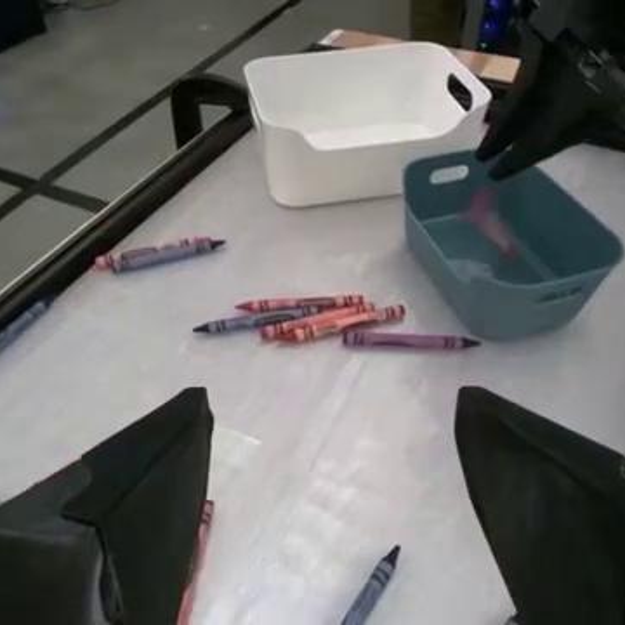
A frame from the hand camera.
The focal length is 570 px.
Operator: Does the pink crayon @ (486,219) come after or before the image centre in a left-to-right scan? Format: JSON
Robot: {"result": "after"}
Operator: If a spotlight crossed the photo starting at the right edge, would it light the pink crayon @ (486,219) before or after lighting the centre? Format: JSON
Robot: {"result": "before"}
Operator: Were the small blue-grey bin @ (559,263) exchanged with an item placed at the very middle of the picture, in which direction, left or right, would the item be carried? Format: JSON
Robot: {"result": "right"}
